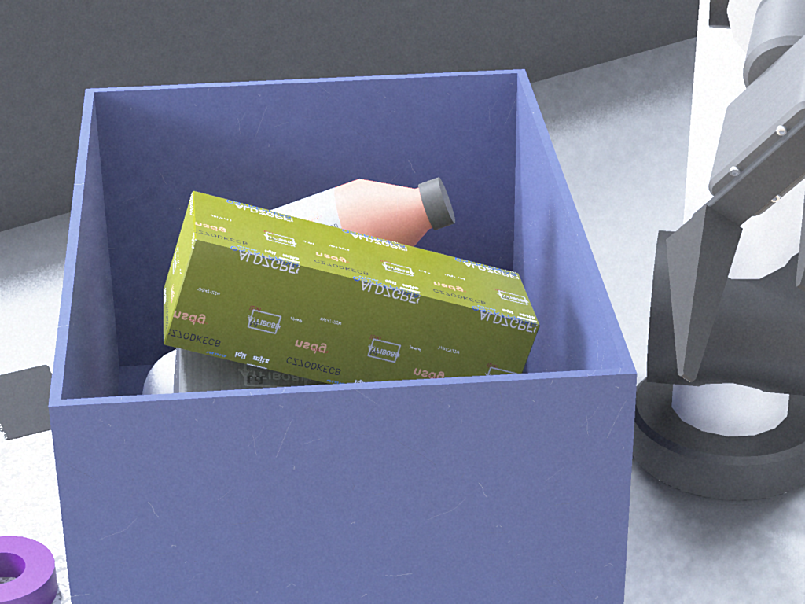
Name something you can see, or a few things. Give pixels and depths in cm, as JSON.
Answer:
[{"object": "card", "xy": [25, 402], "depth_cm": 141.1}]

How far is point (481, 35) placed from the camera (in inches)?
72.43

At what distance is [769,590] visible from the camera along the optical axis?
121.9cm

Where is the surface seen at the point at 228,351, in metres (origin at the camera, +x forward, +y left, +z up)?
(1.111, 0.097, -0.028)

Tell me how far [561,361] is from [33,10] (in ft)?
1.91

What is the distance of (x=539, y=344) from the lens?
1.33 m

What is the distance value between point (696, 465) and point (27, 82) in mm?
645

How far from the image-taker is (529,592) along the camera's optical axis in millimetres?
1086

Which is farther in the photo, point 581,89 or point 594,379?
point 581,89

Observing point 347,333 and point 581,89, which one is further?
point 581,89

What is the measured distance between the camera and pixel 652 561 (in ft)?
4.08

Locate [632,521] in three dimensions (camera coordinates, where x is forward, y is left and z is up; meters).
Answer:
(1.283, -0.148, -0.141)

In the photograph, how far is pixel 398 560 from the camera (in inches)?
42.03

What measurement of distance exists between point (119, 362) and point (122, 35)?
1.048 feet

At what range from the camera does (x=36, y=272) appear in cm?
158.0

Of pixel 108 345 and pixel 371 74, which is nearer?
pixel 108 345

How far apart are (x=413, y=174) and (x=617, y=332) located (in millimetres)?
367

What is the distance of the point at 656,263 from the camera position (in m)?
1.27
